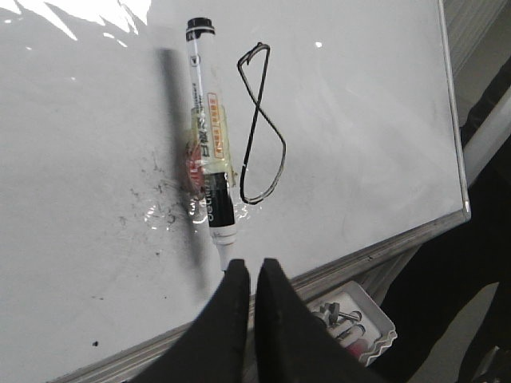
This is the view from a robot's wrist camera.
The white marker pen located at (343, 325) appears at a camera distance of 51.7 cm.
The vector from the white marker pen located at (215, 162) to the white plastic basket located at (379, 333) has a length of 46.3 cm.
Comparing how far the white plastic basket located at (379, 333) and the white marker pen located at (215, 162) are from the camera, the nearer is the white marker pen.
